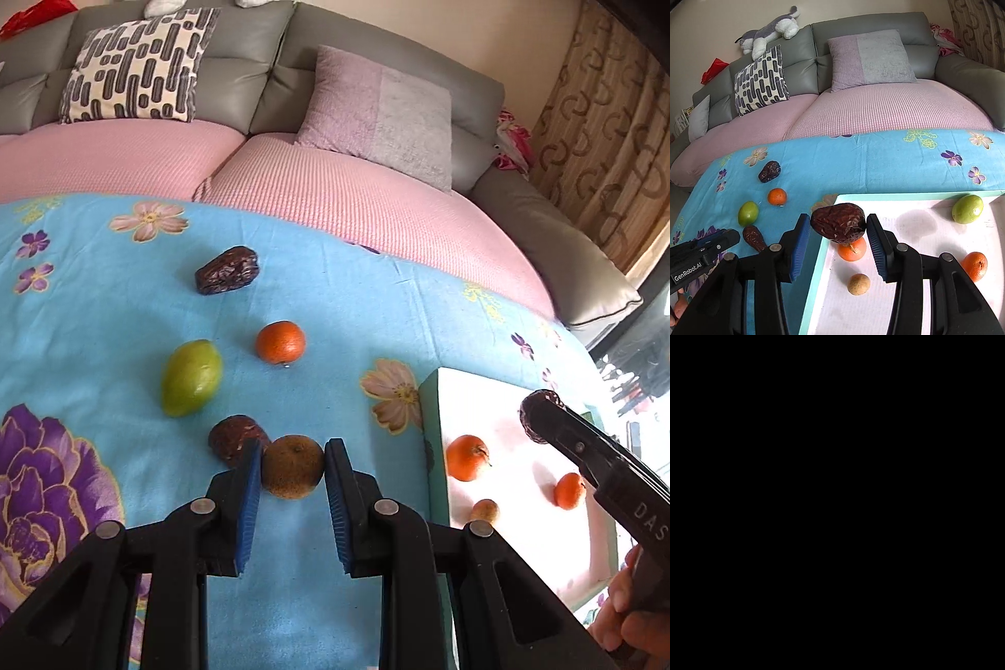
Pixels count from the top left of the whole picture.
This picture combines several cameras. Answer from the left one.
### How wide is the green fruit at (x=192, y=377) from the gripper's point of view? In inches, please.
1.5

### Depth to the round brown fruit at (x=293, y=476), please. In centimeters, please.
11.1

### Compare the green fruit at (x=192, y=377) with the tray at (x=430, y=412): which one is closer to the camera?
green fruit

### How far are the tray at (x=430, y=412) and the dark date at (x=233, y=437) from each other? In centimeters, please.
14.9

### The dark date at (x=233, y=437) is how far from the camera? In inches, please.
6.4

